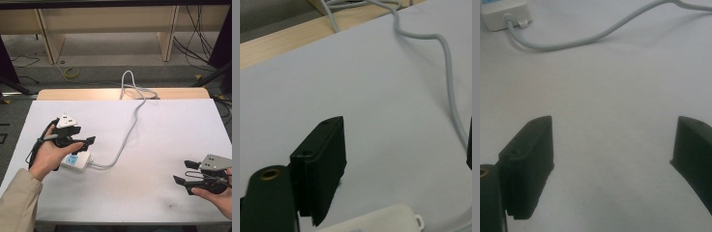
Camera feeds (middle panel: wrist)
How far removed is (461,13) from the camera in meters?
0.385

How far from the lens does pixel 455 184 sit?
0.649 feet

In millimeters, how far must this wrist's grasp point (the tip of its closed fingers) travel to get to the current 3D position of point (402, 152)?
121

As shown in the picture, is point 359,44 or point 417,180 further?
point 359,44

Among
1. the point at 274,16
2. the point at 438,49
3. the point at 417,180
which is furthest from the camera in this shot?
the point at 274,16

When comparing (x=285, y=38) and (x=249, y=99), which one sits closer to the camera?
(x=249, y=99)

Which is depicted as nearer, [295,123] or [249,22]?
[295,123]

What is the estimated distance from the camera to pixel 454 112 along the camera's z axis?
242mm

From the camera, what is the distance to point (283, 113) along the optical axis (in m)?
0.272

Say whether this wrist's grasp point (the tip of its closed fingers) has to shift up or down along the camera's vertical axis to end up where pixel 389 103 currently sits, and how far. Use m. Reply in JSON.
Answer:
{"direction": "up", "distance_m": 0.023}

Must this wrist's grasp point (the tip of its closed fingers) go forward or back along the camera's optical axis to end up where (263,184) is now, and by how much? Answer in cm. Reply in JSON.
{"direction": "back", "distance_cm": 4.3}

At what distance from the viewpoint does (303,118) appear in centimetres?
26.5

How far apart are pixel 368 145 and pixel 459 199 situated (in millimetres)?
109

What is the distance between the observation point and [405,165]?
0.707 feet

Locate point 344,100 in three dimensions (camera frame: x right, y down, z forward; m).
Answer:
(-0.013, -0.020, 0.276)

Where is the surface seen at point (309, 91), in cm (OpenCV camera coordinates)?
(-6.0, -3.2, 29.1)

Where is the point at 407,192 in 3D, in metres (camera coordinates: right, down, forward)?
(0.051, 0.074, 0.199)

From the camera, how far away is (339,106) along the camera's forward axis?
0.887ft

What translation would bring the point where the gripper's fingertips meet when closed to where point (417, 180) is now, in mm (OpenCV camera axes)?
(34, 58, 95)

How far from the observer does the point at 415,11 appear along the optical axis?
39.7 cm

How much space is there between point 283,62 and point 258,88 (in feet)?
0.182

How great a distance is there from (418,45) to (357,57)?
10.4 cm

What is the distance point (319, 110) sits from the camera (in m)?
0.270

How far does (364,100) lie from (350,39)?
13.8 cm

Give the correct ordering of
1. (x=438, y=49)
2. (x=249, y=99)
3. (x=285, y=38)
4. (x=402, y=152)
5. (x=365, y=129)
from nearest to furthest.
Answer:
(x=402, y=152) → (x=365, y=129) → (x=249, y=99) → (x=438, y=49) → (x=285, y=38)

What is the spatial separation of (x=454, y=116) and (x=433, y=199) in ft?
0.340
